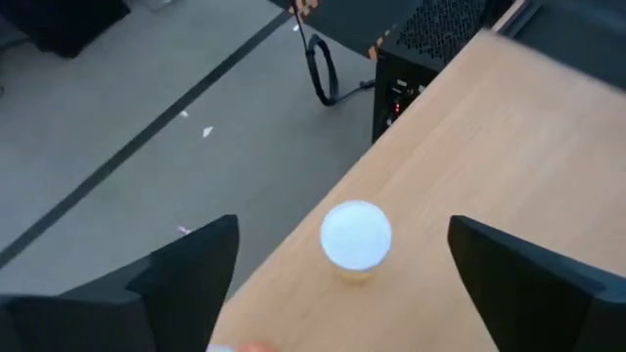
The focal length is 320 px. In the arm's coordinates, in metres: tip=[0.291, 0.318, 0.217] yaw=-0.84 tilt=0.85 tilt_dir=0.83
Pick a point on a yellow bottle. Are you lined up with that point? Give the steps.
Yellow bottle: pixel (355, 238)
Spot straight below the gripper: (345, 238)
Offset right in the picture ≈ 0.004 m
Offset up in the picture ≈ 0.000 m
Picture right, in the arm's axes = (cos(yaw), sin(yaw)) = (cos(-0.84), sin(-0.84)) = (0.667, -0.745)
Picture up, in the arm's axes = (-sin(yaw), cos(yaw)) = (0.745, 0.667)
Move = offset right * picture right + offset up * picture up = 0.004 * (0.667, -0.745) + 0.000 * (0.745, 0.667) = (0.003, -0.003) m
New position = tip + move = (0.291, 0.318) + (0.003, -0.003) = (0.294, 0.315) m
Distance to move = sqrt(0.003^2 + (-0.003)^2) = 0.004 m
Lined up (within 0.02 m)? 0.004 < 0.02, so yes
